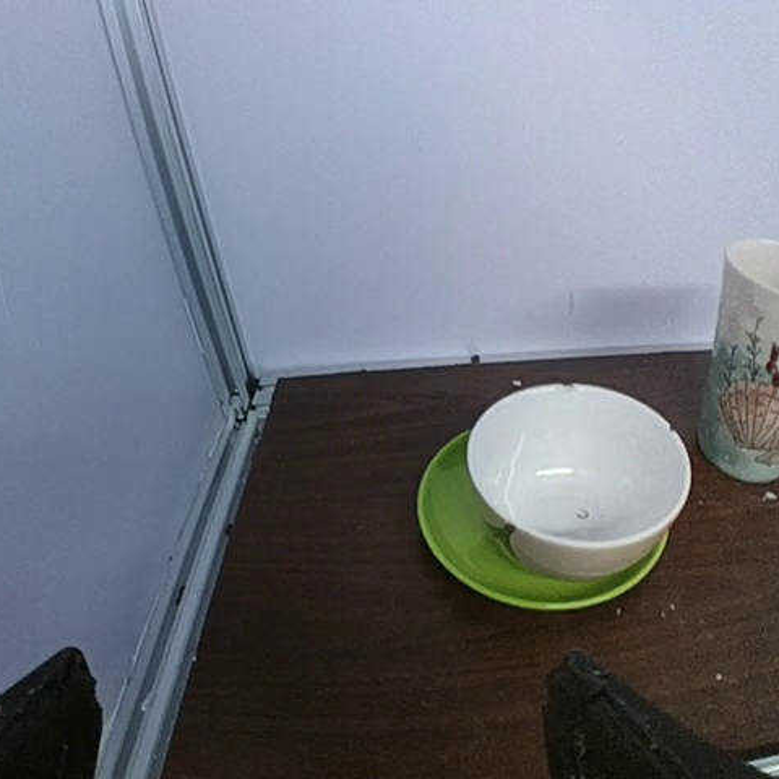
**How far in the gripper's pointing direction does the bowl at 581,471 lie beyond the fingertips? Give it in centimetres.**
Approximately 19.0 centimetres

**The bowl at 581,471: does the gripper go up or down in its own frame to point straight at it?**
Down

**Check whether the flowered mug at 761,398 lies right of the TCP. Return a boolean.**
True

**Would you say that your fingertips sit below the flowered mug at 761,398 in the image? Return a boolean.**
True

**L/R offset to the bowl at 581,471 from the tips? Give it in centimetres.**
Right 15.2 centimetres

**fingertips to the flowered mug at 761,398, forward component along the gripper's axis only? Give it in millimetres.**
Approximately 166 millimetres

